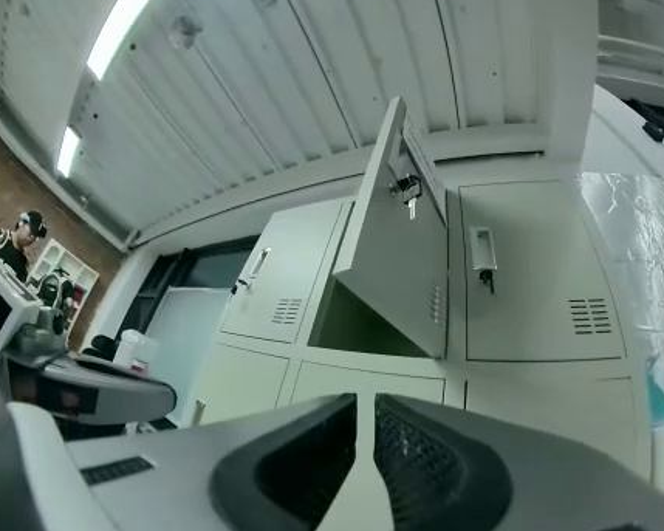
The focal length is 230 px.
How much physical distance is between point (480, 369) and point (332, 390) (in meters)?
0.240

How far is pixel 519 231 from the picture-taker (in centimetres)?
36.9

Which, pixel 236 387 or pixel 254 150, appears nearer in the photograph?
pixel 236 387

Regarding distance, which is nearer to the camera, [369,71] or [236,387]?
[236,387]

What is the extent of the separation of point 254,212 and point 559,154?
2307mm

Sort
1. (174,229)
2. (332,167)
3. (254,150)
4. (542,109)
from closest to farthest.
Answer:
1. (542,109)
2. (332,167)
3. (254,150)
4. (174,229)

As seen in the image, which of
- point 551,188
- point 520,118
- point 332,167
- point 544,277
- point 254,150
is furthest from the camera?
point 254,150

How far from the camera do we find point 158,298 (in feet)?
8.834

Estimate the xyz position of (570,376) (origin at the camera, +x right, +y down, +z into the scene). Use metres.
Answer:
(0.323, 0.153, 0.203)

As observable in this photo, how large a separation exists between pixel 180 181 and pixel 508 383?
3.103 metres

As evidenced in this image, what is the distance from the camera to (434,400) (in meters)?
0.284

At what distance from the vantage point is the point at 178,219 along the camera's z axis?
9.269 ft

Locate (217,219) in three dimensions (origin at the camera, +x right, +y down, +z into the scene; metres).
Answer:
(-1.177, -0.476, 2.308)

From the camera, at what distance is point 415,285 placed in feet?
0.901

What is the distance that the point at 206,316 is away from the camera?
2065 millimetres

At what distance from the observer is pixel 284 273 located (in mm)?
602

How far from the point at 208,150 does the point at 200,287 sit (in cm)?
142.5

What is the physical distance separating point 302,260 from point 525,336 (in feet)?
1.650

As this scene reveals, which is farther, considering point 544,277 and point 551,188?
point 551,188

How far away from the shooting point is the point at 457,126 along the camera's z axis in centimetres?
126.6

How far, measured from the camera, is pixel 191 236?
2.756m

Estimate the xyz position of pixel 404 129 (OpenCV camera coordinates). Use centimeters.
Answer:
(11.8, -23.5, 35.7)

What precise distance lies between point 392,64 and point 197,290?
2650mm
